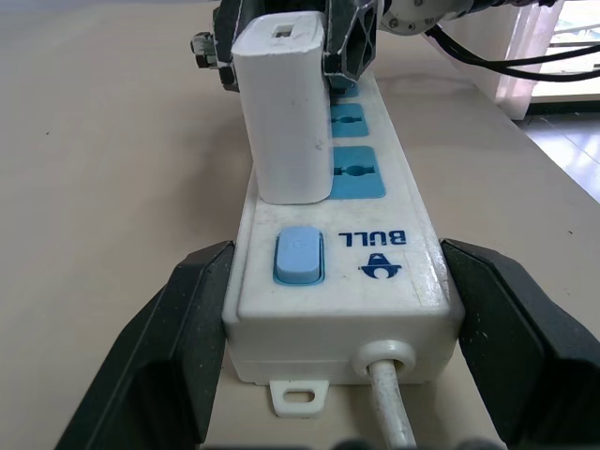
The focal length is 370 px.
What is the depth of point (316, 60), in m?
0.094
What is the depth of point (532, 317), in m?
0.064
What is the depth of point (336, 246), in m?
0.102
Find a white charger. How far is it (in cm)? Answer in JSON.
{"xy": [286, 112], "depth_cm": 9.5}
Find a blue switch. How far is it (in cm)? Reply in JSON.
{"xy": [297, 255], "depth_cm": 9.5}
